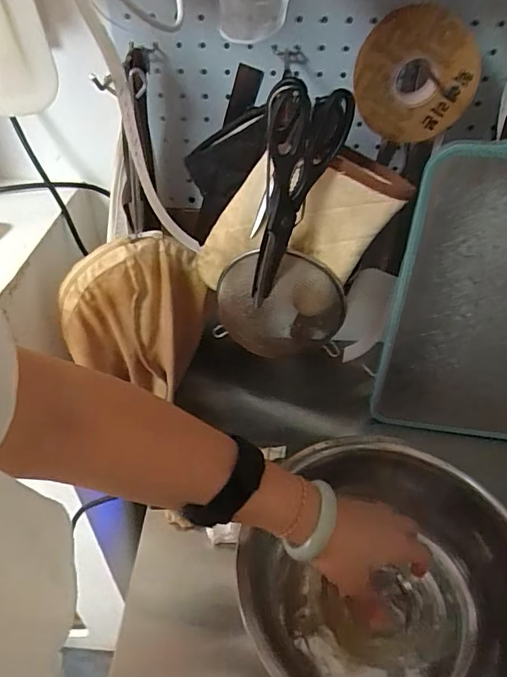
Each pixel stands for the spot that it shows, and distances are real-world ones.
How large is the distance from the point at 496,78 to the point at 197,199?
0.368 metres

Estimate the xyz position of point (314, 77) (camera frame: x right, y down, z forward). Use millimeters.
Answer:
(67, -287, 545)

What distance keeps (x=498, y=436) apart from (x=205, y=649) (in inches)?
17.49

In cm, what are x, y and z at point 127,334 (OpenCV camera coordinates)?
(-14.3, -0.4, 56.3)

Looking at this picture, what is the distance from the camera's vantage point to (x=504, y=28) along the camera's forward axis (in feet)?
1.616

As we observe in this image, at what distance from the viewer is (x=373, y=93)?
1.554ft

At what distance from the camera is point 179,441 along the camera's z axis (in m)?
0.328

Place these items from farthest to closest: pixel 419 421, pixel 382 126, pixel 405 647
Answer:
pixel 419 421 → pixel 382 126 → pixel 405 647

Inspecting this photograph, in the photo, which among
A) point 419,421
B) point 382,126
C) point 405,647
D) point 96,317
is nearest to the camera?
point 405,647

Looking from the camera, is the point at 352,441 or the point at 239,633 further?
the point at 239,633

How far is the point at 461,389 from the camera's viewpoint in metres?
0.590

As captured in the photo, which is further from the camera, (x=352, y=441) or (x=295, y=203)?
(x=352, y=441)

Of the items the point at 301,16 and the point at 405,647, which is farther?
the point at 301,16

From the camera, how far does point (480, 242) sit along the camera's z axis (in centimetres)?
46.2

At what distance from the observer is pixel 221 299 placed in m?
0.550

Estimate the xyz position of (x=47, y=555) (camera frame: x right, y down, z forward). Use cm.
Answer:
(-9.3, 9.8, 22.5)

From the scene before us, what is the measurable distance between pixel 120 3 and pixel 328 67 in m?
0.240

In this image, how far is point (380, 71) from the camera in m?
0.461

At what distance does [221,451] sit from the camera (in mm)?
343

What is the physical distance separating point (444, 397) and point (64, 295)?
456mm

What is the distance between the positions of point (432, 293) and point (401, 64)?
21.8cm

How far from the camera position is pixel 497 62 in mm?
514

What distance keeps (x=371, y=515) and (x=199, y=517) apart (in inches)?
6.70
